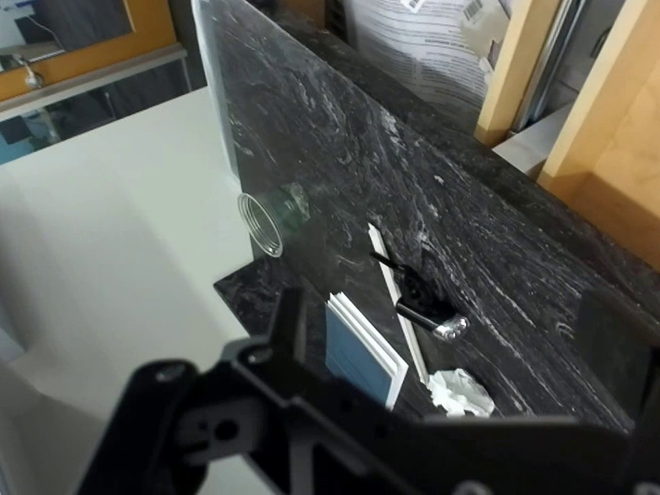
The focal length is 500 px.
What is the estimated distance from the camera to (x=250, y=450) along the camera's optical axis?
11.6 cm

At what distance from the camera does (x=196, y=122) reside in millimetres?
1433

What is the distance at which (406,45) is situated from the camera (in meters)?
0.57

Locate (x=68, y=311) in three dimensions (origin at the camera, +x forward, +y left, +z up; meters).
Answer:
(1.062, 0.541, -0.132)

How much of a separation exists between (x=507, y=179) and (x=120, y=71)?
338.4 cm

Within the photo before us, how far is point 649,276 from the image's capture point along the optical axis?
13.88 inches

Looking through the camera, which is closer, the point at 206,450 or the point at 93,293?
the point at 206,450

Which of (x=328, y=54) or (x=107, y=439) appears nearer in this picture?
(x=107, y=439)

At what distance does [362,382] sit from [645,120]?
58.3cm

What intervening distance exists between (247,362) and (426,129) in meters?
0.38

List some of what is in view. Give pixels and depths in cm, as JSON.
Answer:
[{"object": "dark speckled counter", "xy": [326, 124], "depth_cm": 57.4}]

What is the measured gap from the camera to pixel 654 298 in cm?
34.4

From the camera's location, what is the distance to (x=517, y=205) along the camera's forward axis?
1.300 feet

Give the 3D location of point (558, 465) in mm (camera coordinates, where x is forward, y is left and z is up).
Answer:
(84, -38, -37)

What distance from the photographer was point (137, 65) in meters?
3.33

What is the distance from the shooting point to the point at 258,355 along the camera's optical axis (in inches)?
4.51

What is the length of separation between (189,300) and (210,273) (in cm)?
7.4

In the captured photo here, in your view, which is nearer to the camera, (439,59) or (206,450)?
(206,450)
